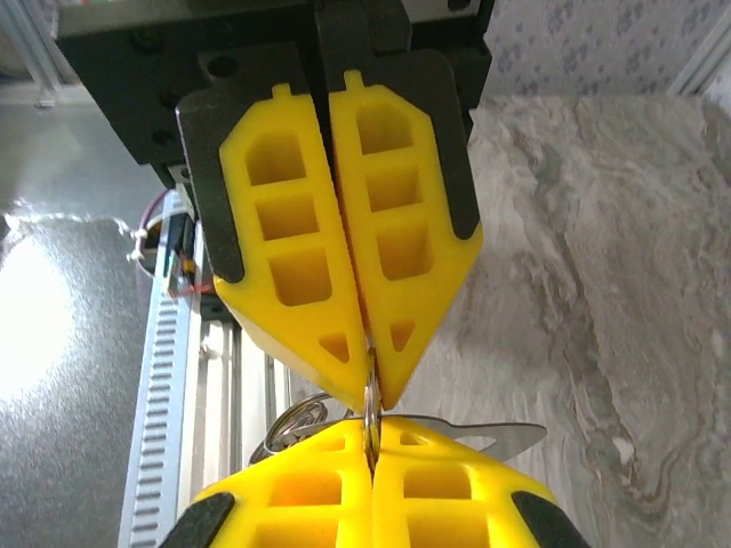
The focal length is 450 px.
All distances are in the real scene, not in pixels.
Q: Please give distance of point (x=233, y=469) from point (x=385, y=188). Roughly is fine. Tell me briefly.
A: Roughly 34 cm in a straight line.
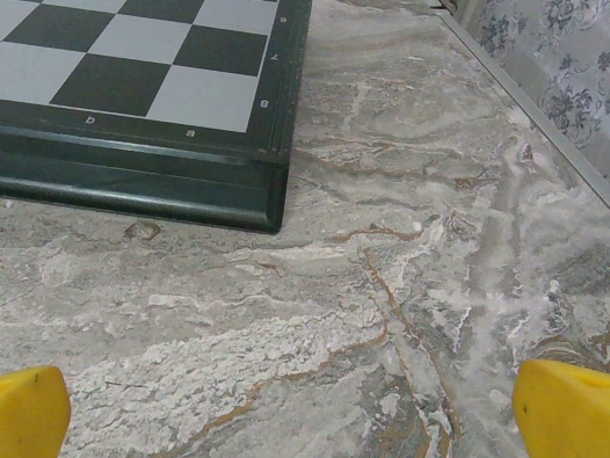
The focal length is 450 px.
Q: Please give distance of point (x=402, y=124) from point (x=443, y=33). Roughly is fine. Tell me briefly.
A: Roughly 13 cm in a straight line.
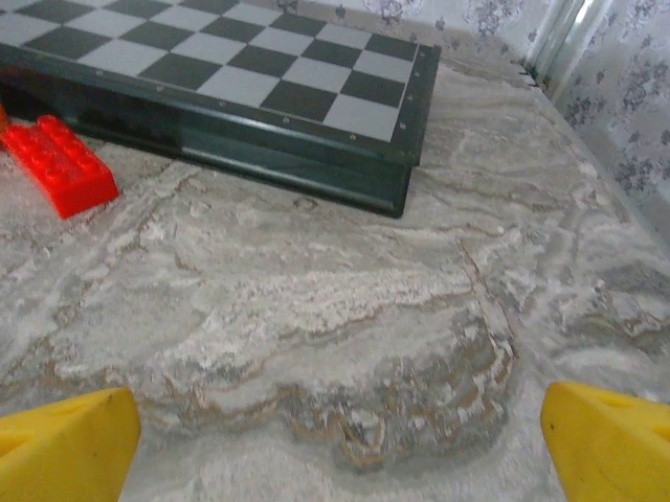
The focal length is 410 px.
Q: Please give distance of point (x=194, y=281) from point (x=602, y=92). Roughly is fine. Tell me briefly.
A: Roughly 46 cm in a straight line.
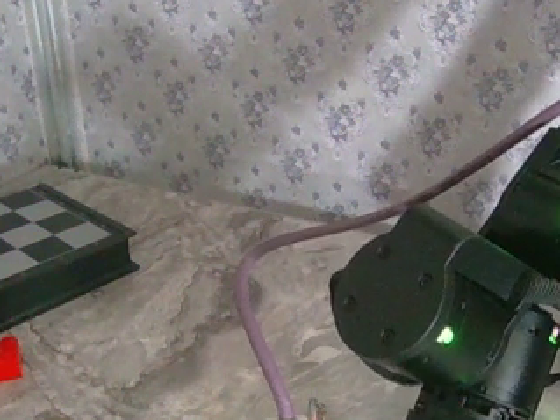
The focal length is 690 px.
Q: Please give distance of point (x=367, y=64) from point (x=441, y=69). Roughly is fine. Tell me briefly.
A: Roughly 9 cm in a straight line.
